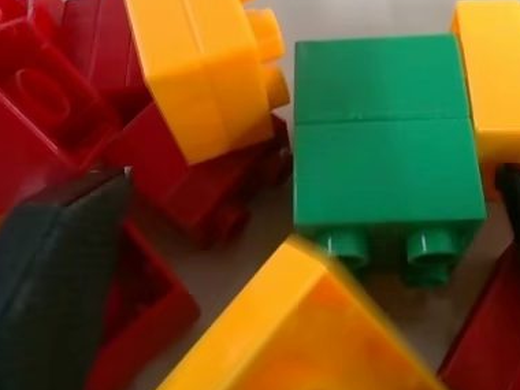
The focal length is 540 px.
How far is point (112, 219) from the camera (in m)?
0.088
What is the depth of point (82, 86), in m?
0.110
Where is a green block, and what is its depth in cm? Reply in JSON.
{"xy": [387, 141], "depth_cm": 9.5}
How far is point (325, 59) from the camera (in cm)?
10.4
